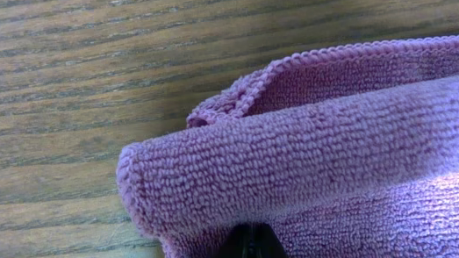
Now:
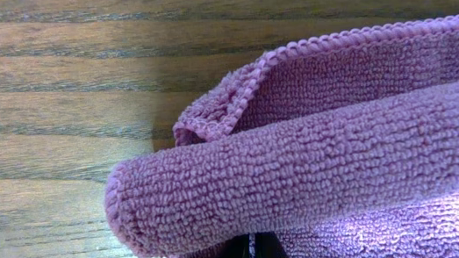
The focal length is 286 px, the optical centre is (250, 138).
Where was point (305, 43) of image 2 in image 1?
moved
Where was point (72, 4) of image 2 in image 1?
[88, 184]
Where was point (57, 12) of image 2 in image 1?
[76, 191]
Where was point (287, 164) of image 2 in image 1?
moved
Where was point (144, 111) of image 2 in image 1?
out of view
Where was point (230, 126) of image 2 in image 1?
moved
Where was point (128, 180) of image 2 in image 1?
moved
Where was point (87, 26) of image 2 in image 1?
[99, 200]
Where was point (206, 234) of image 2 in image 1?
moved
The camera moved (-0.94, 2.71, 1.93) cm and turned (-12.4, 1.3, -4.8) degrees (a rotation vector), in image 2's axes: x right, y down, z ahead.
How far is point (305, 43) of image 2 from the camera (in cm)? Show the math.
Match in image 1: it moved, so can't triangulate
Depth ≈ 8.0 cm
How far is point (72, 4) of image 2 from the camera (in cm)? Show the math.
Match in image 1: (88, 184)
Lens distortion: small
Without the rotation = (88, 184) rotated by (12.4, -1.3, 4.8) degrees = (80, 108)
Shift in y = 108 - 4 = 104 px
Pixels from centre = 108 - 138 = -30 px
Depth = (focal length · move down - pixels from centre · move ahead) / shift = (286 · 2.71 - (-30) · 1.93) / 104 = (775.06 - (-57.9)) / 104 = 832.96 / 104 = 8.0 cm
